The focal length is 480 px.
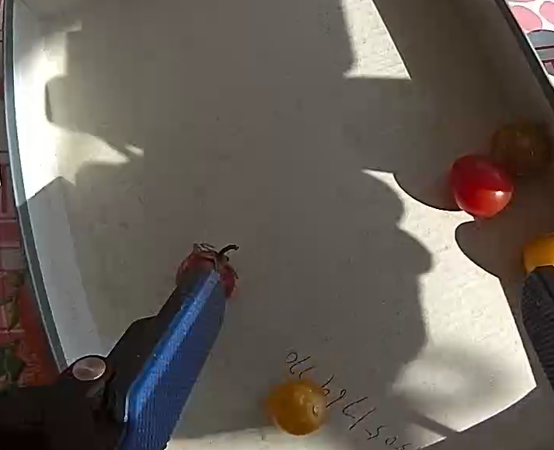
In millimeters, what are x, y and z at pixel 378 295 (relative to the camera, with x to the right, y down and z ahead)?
(38, 28, 182)

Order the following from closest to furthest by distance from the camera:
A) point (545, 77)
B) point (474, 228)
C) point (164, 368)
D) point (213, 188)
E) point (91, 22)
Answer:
point (164, 368) < point (545, 77) < point (474, 228) < point (213, 188) < point (91, 22)

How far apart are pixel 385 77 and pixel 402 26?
0.086ft

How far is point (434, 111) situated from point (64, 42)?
0.19 meters

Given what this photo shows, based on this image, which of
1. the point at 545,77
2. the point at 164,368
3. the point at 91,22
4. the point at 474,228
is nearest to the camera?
the point at 164,368

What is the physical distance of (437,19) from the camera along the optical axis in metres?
0.19

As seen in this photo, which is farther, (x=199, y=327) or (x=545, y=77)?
(x=545, y=77)

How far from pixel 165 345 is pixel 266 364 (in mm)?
105

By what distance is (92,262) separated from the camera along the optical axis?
20.9cm

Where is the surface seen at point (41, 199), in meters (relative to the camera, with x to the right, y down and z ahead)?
(-0.107, -0.007, 0.198)

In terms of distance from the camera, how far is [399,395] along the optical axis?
177mm

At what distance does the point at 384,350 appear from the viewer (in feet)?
0.59

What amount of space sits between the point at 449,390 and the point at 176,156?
0.15 metres

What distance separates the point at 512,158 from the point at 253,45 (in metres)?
0.12

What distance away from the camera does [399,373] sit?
0.584ft

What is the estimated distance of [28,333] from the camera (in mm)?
211

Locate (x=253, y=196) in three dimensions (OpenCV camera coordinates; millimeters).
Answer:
(-10, -12, 196)

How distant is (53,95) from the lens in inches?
8.75

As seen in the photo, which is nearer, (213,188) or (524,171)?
(524,171)

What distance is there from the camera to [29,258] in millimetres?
179

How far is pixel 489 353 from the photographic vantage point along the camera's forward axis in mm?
171

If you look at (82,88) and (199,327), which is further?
(82,88)

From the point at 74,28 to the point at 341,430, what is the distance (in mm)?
230
